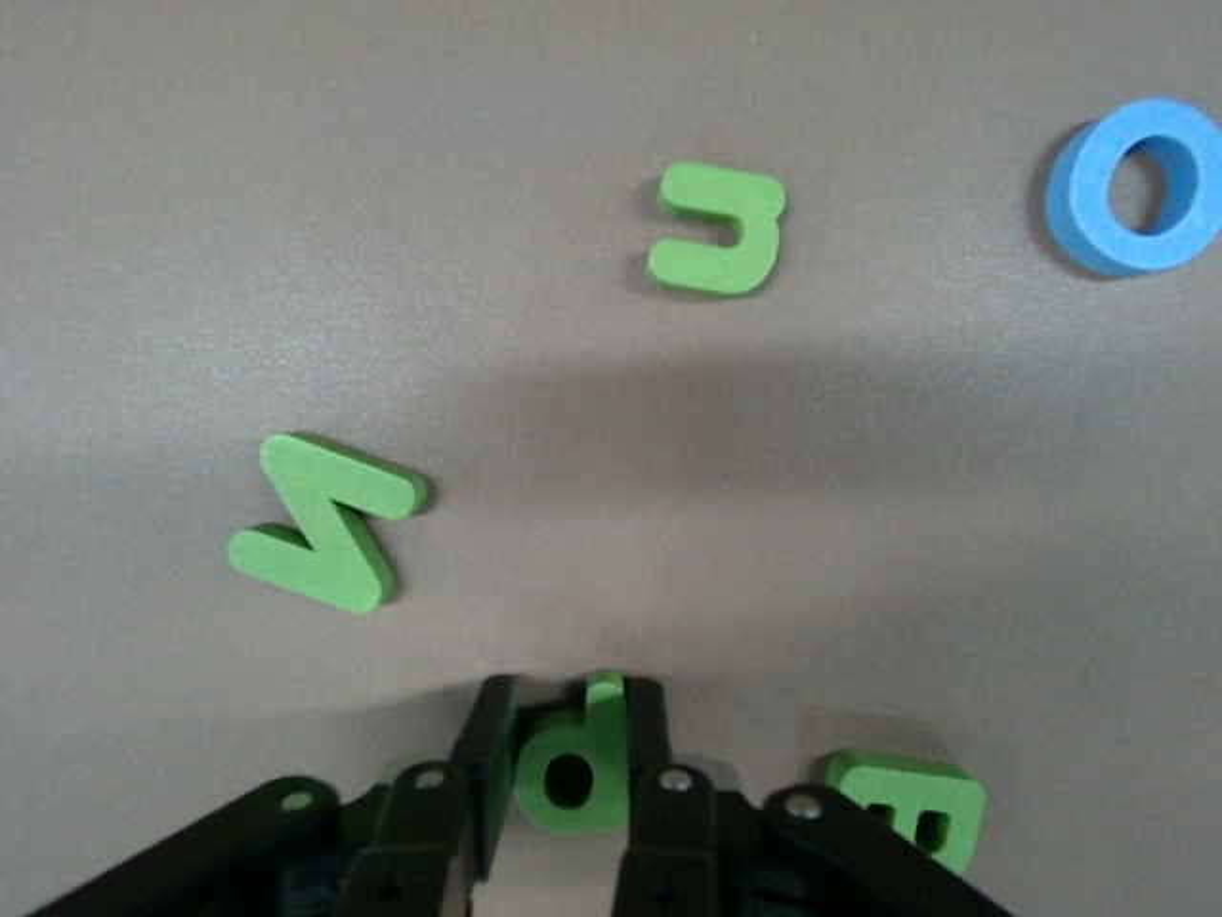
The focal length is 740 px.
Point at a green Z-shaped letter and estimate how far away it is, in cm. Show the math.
Pixel: (325, 478)
Edge pixels: (300, 592), (351, 450)
Size in the image = √((351 - 300)² + (592 - 450)²) = 151 px
True size ≈ 3.0 cm
Distance = focal length × true size / size in the image = 740 × 3.0 / 151 = 14.7 cm
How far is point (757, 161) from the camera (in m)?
0.148
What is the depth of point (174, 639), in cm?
15.4
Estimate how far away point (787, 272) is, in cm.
15.0
